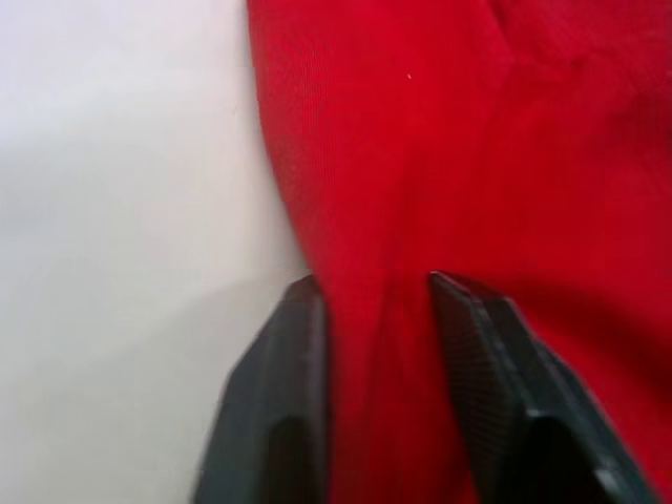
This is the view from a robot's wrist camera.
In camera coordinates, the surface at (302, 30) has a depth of 106 millimetres.
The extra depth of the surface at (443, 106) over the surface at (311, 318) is 42 millimetres.
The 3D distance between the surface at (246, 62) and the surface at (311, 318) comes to 89 millimetres.
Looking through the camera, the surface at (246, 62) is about 122 millimetres away.
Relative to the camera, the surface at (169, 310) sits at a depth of 96 millimetres.
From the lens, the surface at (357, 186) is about 91 millimetres away.
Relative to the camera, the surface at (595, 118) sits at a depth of 110 millimetres.
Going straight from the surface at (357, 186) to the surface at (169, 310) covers 52 millimetres.
